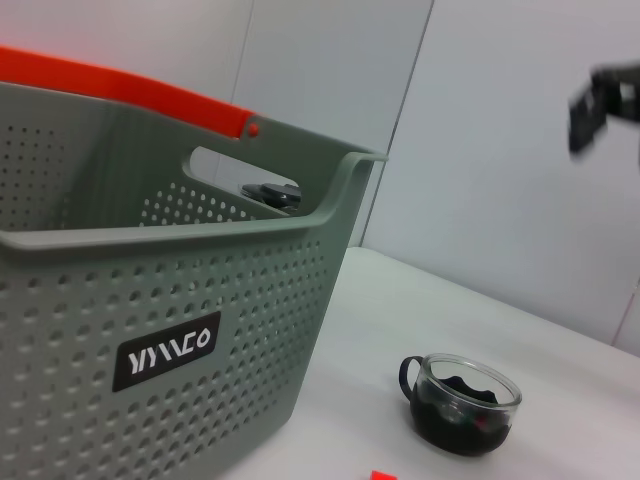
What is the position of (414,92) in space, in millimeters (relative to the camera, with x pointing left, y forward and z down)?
(-152, 922, -229)

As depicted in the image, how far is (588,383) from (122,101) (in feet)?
1.796

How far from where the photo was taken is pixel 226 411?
12.42 inches

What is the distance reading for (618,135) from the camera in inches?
31.76

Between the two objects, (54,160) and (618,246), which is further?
(618,246)

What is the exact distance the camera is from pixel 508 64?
0.857 meters

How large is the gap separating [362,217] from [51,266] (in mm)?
791

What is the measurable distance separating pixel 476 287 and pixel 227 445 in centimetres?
65.4

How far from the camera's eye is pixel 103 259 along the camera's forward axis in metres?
0.210

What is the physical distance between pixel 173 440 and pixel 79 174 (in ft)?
0.901

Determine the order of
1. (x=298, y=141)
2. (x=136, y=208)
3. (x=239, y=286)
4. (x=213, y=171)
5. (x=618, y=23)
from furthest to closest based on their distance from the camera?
(x=618, y=23), (x=213, y=171), (x=136, y=208), (x=298, y=141), (x=239, y=286)

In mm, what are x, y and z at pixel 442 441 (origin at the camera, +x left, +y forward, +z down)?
(-93, 442, 142)

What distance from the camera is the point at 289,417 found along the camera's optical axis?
16.10 inches

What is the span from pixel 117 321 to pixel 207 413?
98 mm

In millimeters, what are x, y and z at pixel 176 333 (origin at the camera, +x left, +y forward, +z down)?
(58, 257, 38)

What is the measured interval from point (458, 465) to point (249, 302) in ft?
0.747

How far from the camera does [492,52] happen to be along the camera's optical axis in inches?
34.05

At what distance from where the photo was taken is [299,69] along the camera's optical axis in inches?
27.15

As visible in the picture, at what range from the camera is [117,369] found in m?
0.236

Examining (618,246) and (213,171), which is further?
(618,246)

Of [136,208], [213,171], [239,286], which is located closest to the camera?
[239,286]

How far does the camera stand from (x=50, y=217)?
476 millimetres

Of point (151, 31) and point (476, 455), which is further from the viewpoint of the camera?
point (151, 31)
